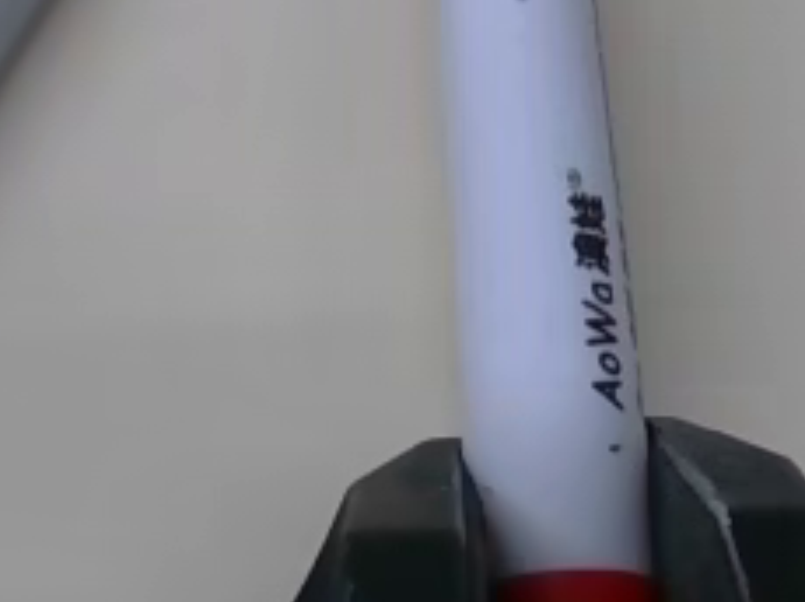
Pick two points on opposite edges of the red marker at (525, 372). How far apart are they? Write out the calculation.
Actual size ≈ 1.2 cm
Endpoints: (464, 377), (635, 364)
Apparent size = √((635 − 464)² + (377 − 364)²) = 171 px
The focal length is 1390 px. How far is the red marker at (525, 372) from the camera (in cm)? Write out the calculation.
Distance from the camera = focal length × actual size ÷ apparent size = 1390 × 1.2 ÷ 171 = 9.8 cm
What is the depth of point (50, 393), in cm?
12.3
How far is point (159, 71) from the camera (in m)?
0.143
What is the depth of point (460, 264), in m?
0.103
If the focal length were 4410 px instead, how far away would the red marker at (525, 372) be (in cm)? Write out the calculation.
Distance from the camera = focal length × actual size ÷ apparent size = 4410 × 1.2 ÷ 171 = 30.9 cm
